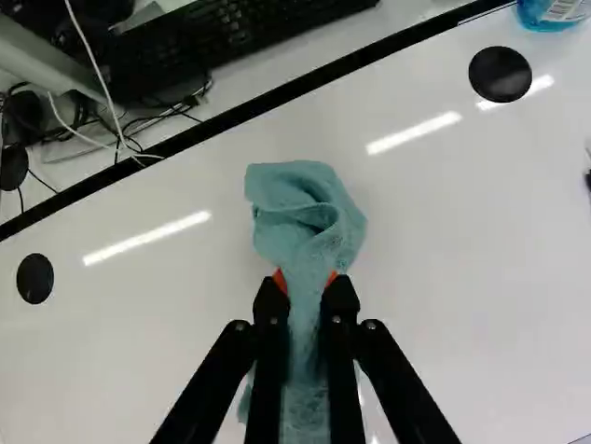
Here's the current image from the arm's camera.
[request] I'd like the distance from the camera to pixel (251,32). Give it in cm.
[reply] 34.7 centimetres
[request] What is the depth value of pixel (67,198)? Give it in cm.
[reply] 40.6 centimetres
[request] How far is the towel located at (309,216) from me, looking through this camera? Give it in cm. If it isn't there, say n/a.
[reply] 16.3 centimetres
